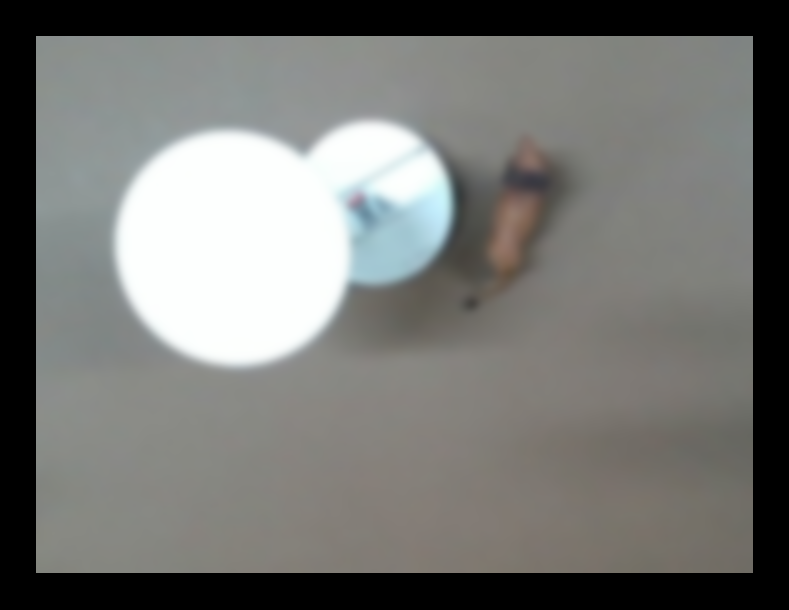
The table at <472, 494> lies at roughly 62.4 cm from the camera.
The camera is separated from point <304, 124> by 61.6 cm.
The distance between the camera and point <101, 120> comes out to 63.3 cm.
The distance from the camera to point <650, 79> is 58.5 cm.
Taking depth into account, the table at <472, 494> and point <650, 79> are 34.7 cm apart.
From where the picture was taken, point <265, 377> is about 63.6 cm away.
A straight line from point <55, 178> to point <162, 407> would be 19.5 cm long.
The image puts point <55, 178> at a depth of 64.1 cm.
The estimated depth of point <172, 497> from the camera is 65.4 cm.
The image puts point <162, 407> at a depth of 64.8 cm.
